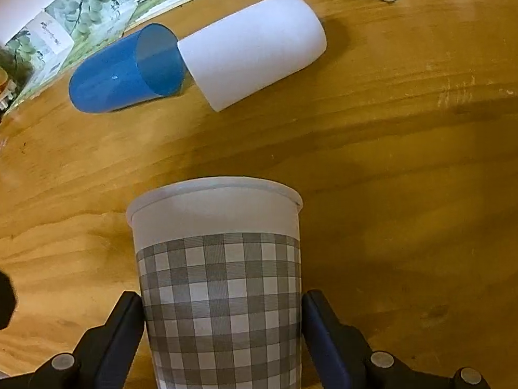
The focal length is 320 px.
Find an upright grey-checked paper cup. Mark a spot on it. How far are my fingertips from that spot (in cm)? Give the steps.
Where the fingertips would meet: at (224, 302), depth ≈ 12.9 cm
Upright grey-checked paper cup: at (218, 309), depth ≈ 9.2 cm
Forward = object depth - fingertip depth = 9.2 - 12.9 = -3.7 cm
Right of the fingertips ≈ -0.2 cm
Down from the fingertips ≈ -0.8 cm
Straight-line distance = √(forward² + right² + down²) = √((-3.7)² + (-0.2)² + (-0.8)²) = 3.8 cm
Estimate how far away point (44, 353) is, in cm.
20.5
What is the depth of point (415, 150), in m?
0.151
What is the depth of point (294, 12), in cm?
16.9
